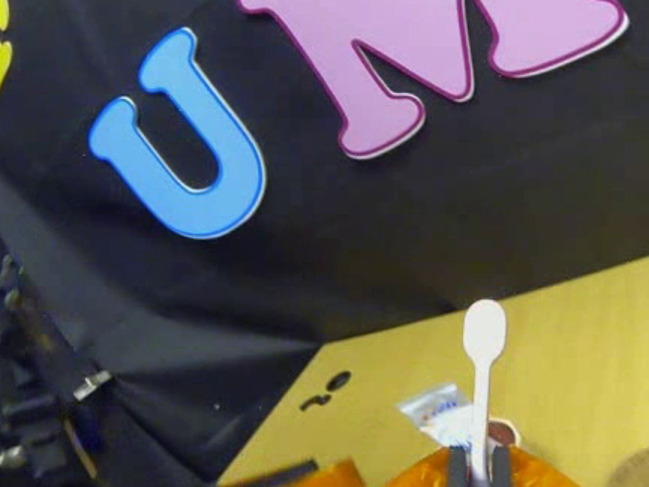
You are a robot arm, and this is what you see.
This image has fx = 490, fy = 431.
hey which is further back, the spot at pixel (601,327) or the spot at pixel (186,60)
the spot at pixel (186,60)

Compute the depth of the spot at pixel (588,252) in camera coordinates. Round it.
0.55 m

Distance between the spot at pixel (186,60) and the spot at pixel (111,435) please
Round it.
0.90 m

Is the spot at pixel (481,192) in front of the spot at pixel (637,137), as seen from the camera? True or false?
false

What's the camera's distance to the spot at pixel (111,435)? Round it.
0.96 m

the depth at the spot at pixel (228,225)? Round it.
0.73 m

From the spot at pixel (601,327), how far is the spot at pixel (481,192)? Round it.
0.23 m

